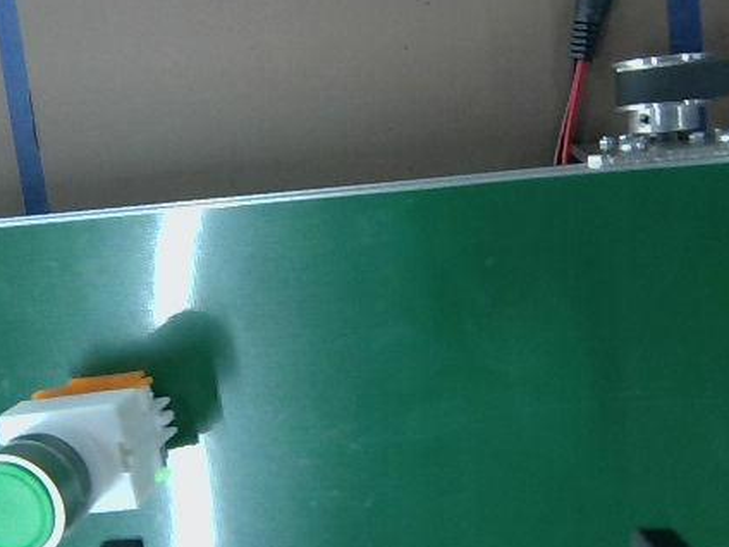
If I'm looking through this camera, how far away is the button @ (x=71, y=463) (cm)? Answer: 20.9 centimeters
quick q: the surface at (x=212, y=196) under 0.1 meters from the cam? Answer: nope
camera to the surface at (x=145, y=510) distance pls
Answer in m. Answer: 0.251 meters
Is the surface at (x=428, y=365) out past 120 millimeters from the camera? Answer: yep
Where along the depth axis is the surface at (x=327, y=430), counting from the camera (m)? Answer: 0.236 meters
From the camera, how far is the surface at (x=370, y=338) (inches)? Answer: 9.0 inches
